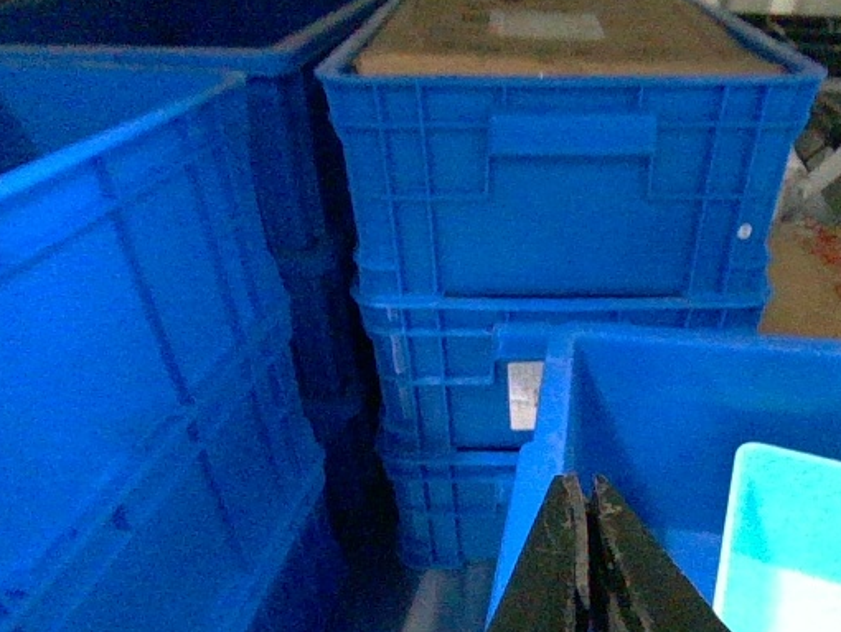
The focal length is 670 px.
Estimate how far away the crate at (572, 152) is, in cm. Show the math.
Physical size ~ 29.5 cm
Opposite edges: (344, 150), (788, 154)
Size in the image = sqrt((788 - 344)**2 + (154 - 150)**2) = 444 px
Distance from the camera = focal length * physical size / size in the image = 670 * 29.5 / 444 = 44.5 cm
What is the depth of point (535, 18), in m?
0.600
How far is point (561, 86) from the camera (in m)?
0.417
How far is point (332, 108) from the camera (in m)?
0.418
